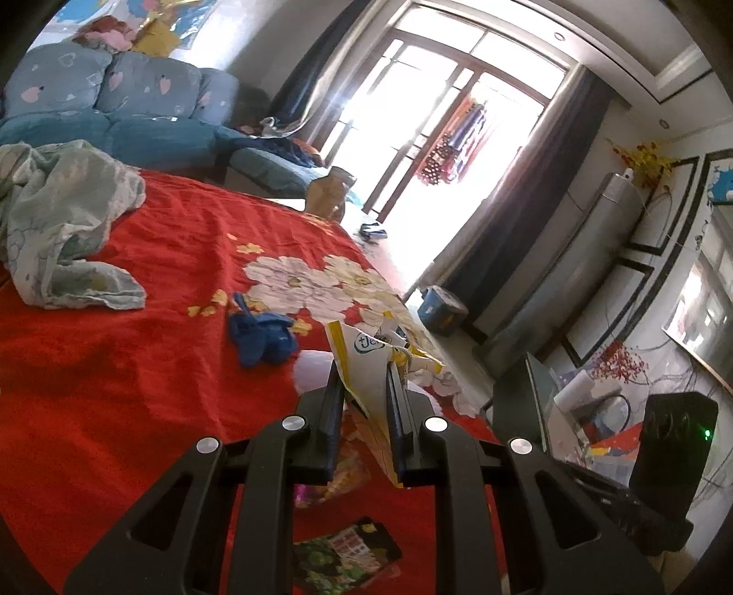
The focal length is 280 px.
Between the spot at pixel (x=155, y=411) and the spot at pixel (x=238, y=250), the object deeper in the scene is the spot at pixel (x=238, y=250).
The spot at pixel (x=551, y=137) has a depth from the camera of 1.5 m.
The estimated depth of the spot at pixel (x=442, y=275) from the camera is 2.1 m.
The camera is separated from the spot at pixel (x=299, y=81) by 2.0 m.
Comparing the crumpled blue glove at (x=263, y=333) and the red flowered cloth at (x=138, y=365), the more distant object is the crumpled blue glove.
